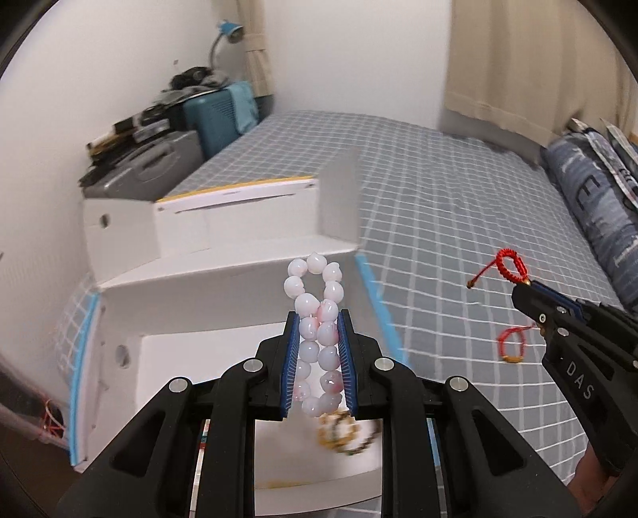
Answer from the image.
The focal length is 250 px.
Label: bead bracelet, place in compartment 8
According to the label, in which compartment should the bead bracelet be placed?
Compartment 8.
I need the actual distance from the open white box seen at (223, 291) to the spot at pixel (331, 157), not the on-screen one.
65.8 cm.
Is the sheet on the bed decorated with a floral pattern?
No, the sheet has a grid pattern of pale lines on grey.
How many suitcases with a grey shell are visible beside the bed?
There is one grey suitcase.
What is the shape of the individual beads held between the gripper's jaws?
Round, like small spheres.
